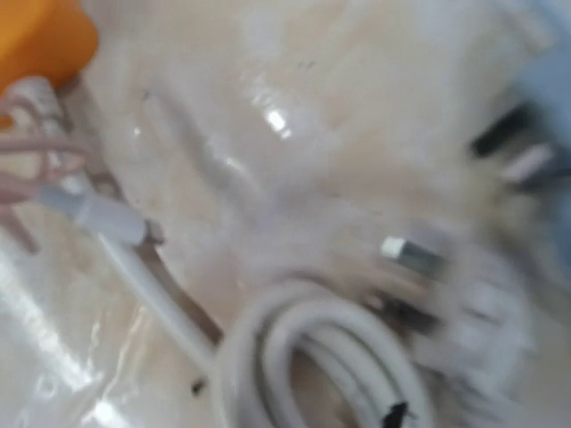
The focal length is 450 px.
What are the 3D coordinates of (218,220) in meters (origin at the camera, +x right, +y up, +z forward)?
(-0.018, -0.002, 0.127)

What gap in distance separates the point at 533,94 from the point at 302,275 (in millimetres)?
83

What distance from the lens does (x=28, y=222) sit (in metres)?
0.125

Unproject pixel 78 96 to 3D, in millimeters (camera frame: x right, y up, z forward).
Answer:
(-59, 34, 124)

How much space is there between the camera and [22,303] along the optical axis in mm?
125

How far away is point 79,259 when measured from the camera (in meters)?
0.125

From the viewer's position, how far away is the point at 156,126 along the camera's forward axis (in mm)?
125

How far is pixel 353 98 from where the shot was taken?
12.7 centimetres

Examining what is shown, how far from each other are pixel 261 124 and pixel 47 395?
10.5cm

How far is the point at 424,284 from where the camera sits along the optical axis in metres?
0.129

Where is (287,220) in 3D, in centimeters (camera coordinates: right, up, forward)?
(0.2, -0.2, 12.7)

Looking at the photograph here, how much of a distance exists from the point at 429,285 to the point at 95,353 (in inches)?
3.97

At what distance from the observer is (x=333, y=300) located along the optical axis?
0.124 metres

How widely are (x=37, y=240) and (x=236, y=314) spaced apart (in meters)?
0.063

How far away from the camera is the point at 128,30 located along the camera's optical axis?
12.4 cm

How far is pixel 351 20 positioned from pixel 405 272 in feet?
0.246

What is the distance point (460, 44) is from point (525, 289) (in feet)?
0.256

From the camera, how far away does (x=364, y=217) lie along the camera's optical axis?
0.128 meters
